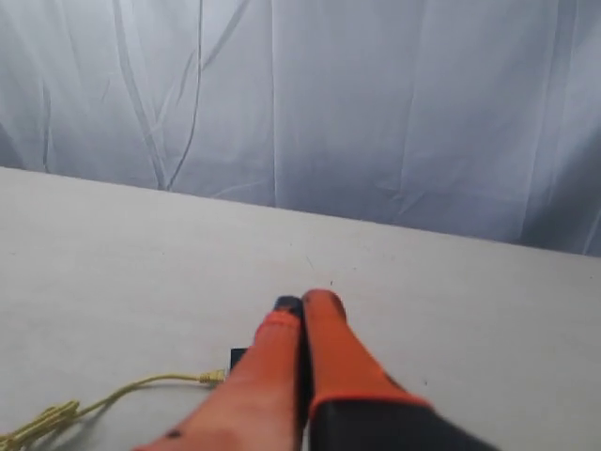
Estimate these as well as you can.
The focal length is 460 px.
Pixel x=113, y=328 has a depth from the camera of 56.4 centimetres.
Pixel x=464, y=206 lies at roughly 86.9 centimetres from the camera.
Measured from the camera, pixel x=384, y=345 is 56.0 centimetres away.
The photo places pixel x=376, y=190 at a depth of 90.1 centimetres.
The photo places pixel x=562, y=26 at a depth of 68.1 centimetres.
